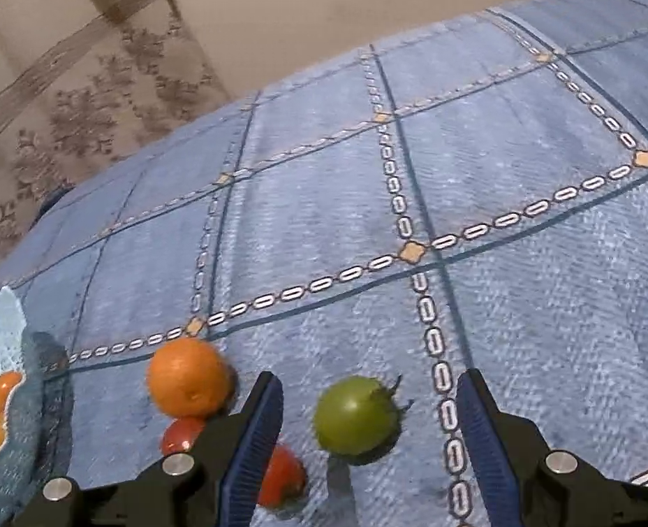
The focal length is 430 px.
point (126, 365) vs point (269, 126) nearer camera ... Point (126, 365)
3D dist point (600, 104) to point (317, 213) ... 180 mm
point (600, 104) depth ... 198 mm
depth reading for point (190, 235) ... 291 mm
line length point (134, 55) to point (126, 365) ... 924 mm
